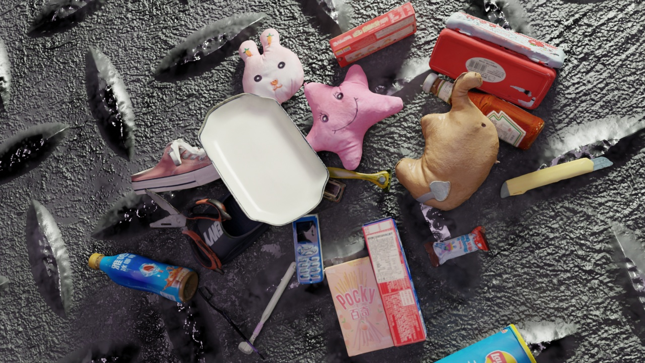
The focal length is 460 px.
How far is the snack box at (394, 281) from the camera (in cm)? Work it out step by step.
Opposite edges: (376, 220), (412, 343)
Real span across the view: about 21.8 cm
Span in the image = sqrt((412 - 376)^2 + (343 - 220)^2) = 128 px
Distance from the camera = focal length * real span / span in the image = 460 * 21.8 / 128 = 78.3 cm
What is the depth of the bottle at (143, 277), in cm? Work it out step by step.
Opposite edges: (88, 260), (197, 289)
Real span across the view: about 21.6 cm
Span in the image = sqrt((197 - 88)^2 + (289 - 260)^2) = 113 px
Distance from the camera = focal length * real span / span in the image = 460 * 21.6 / 113 = 87.9 cm
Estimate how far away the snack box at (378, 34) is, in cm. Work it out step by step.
Opposite edges: (333, 54), (415, 15)
Real span across the view: about 16.1 cm
Span in the image = sqrt((415 - 333)^2 + (54 - 15)^2) = 91 px
Distance from the camera = focal length * real span / span in the image = 460 * 16.1 / 91 = 81.4 cm
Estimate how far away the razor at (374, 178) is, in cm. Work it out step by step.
Opposite edges: (327, 167), (390, 182)
Real span across the view: about 11.5 cm
Span in the image = sqrt((390 - 327)^2 + (182 - 167)^2) = 65 px
Distance from the camera = focal length * real span / span in the image = 460 * 11.5 / 65 = 81.4 cm
